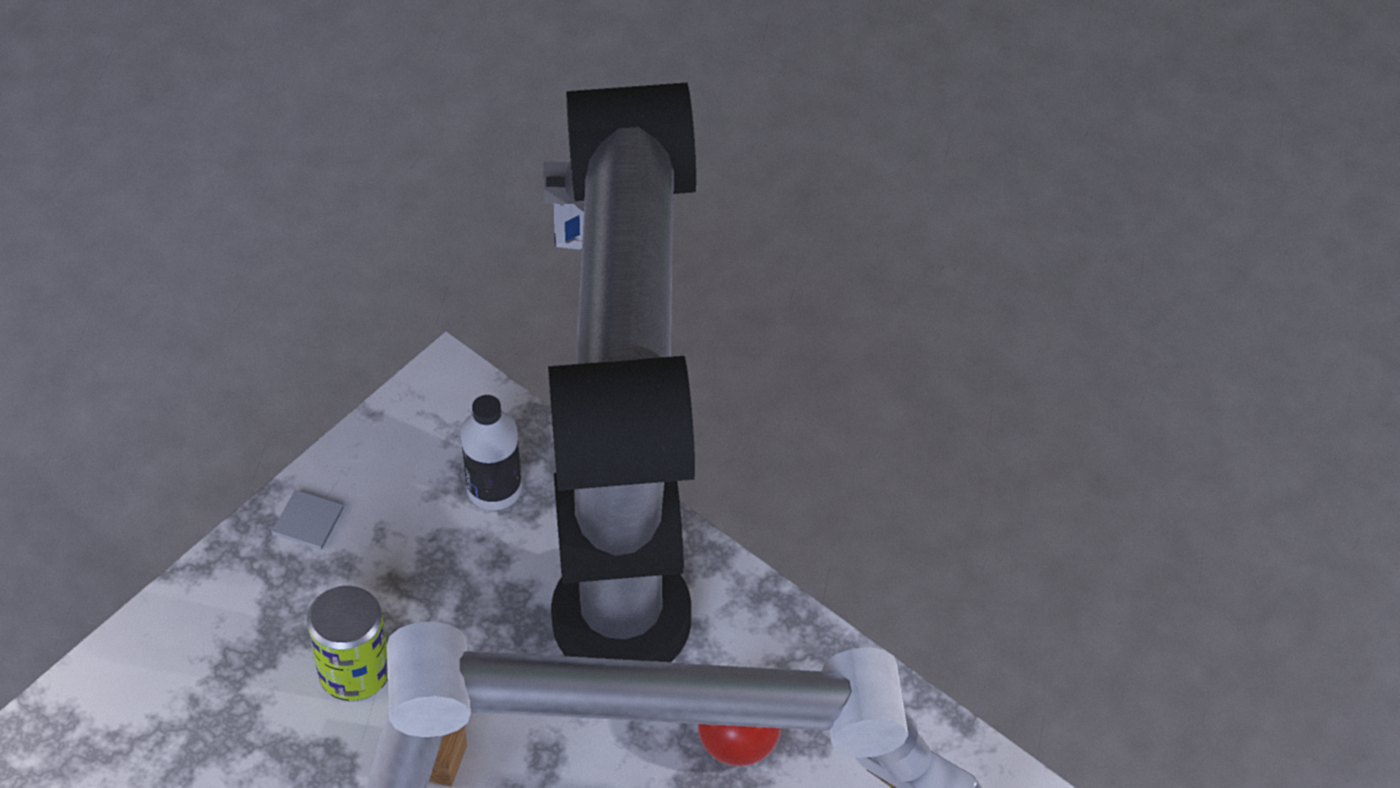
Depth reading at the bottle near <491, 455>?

9.7 feet

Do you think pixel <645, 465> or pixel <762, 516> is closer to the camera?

pixel <645, 465>

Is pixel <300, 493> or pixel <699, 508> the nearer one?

pixel <300, 493>

